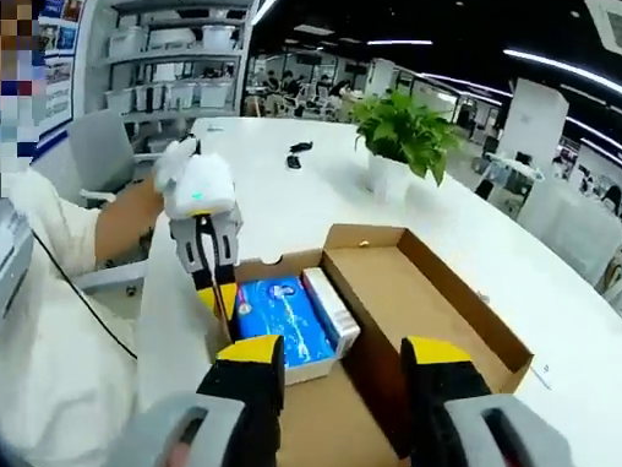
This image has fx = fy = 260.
more remote of point (x=396, y=373) and point (x=325, y=372)	point (x=325, y=372)
distance from point (x=176, y=240) to point (x=318, y=166) (inches)	29
nearer item, point (x=484, y=401) vs point (x=176, y=240)	point (x=484, y=401)
